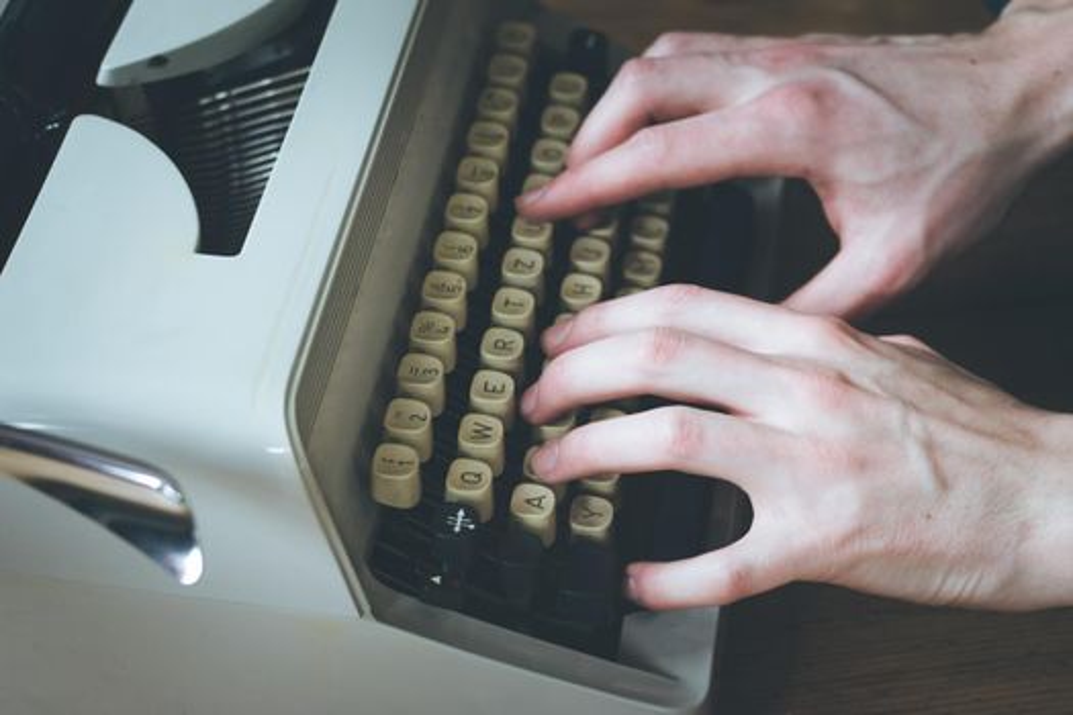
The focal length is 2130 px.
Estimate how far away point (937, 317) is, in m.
0.883
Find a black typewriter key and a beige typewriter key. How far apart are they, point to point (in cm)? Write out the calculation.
Black typewriter key: at (589, 583), depth ≈ 72.0 cm
Beige typewriter key: at (395, 477), depth ≈ 70.5 cm
Offset across the image ≈ 7.4 cm
Depth offset = 72.0 - 70.5 = 1.5 cm
Total distance = sqrt(offset across the image^2 + depth offset^2) = sqrt(7.4^2 + 1.5^2) = 7.6 cm
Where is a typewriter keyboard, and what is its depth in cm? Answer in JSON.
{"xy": [497, 354], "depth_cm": 75.8}
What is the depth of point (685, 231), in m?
0.888
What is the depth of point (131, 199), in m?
0.704
